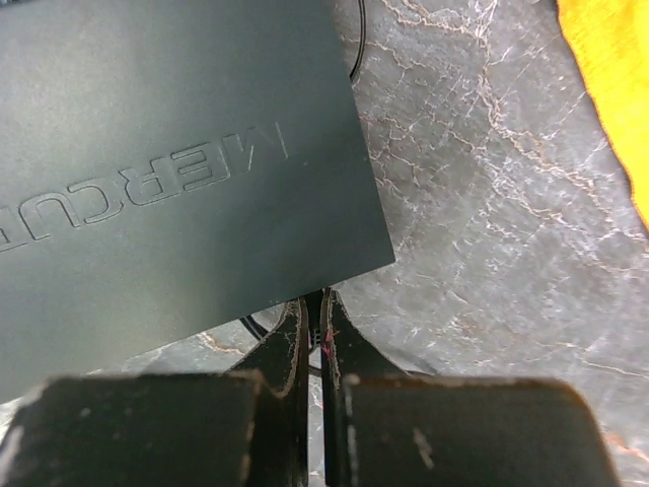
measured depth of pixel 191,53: 10.4 centimetres
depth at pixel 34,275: 11.1 centimetres
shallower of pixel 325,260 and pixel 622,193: pixel 325,260
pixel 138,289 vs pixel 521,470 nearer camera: pixel 521,470
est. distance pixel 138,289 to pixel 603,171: 19.5 centimetres
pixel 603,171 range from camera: 17.5 centimetres
